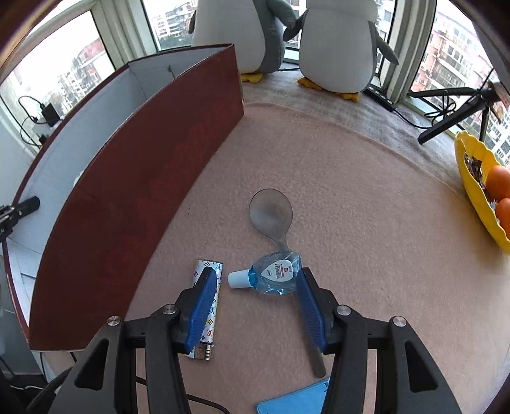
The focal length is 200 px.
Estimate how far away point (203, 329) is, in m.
0.083
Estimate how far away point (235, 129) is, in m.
0.220
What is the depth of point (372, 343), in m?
0.061
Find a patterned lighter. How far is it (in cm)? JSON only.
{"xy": [200, 351], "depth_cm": 12.3}
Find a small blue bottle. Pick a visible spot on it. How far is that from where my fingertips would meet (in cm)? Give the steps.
Where the fingertips would meet: pixel (257, 275), depth ≈ 12.9 cm
Small blue bottle: pixel (271, 275), depth ≈ 13.1 cm
Forward = object depth - fingertip depth = 13.1 - 12.9 = 0.2 cm
Right of the fingertips ≈ 1.0 cm
Down from the fingertips ≈ 0.0 cm
Straight-line distance = √(forward² + right² + down²) = √(0.2² + 1.0² + 0.0²) = 1.0 cm
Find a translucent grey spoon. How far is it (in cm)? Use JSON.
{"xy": [270, 209], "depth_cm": 17.1}
